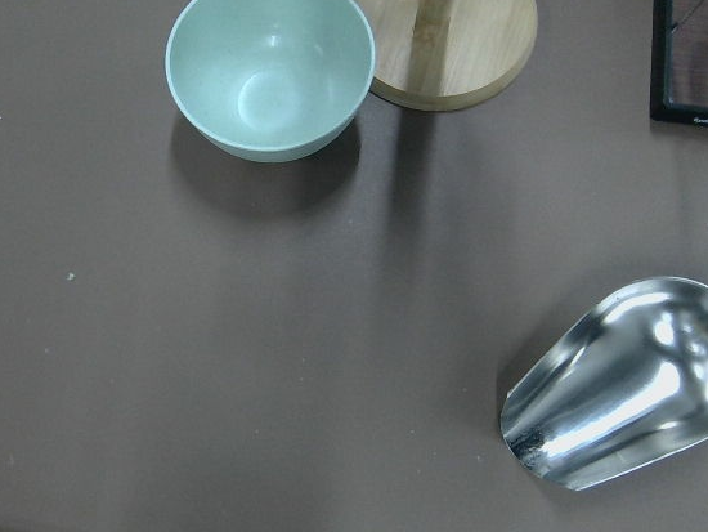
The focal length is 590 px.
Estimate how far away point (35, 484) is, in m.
0.379
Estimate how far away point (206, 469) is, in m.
0.377
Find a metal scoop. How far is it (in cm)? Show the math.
Location: (618, 398)
Edge pixels: (587, 313), (650, 463)
Size in the image = √((650 - 587)² + (463 - 313)²) = 163 px
Actual size ≈ 9.2 cm
Depth = focal length × actual size / size in the image = 590 × 9.2 / 163 = 33.3 cm
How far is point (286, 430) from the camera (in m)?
0.380
